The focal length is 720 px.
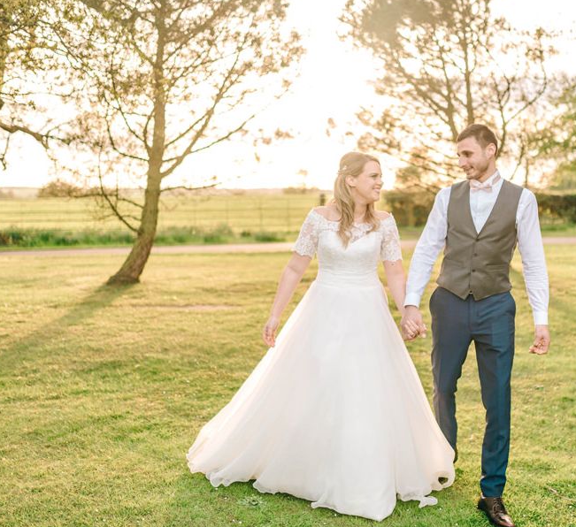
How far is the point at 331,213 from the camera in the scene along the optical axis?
16.4 ft

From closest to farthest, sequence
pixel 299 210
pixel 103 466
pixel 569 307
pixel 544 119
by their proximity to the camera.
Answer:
1. pixel 103 466
2. pixel 569 307
3. pixel 544 119
4. pixel 299 210

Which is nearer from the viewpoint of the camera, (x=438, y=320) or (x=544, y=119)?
(x=438, y=320)

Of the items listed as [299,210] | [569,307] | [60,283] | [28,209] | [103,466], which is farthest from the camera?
[28,209]

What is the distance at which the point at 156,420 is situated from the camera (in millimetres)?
6661

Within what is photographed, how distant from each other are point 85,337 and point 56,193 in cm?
521

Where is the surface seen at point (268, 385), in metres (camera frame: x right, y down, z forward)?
(-0.13, 0.82, 4.86)

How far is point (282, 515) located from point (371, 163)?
237 cm

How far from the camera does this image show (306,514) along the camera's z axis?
4.49 meters

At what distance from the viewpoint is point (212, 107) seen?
1419cm

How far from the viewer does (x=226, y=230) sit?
28802 millimetres

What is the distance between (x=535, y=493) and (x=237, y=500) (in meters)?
2.06

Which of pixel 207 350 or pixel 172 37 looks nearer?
pixel 207 350

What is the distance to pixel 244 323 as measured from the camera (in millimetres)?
11239

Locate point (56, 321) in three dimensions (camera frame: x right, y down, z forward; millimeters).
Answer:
(-3678, 919, 11445)

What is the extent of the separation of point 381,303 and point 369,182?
83 centimetres

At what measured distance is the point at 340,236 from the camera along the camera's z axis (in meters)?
4.86

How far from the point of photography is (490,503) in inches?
175

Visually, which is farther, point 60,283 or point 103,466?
point 60,283

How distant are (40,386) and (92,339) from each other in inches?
86.5

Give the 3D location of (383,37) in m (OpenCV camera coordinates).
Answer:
(2.24, -5.29, 16.69)

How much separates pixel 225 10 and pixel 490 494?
11.5 metres

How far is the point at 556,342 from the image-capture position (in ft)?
33.5
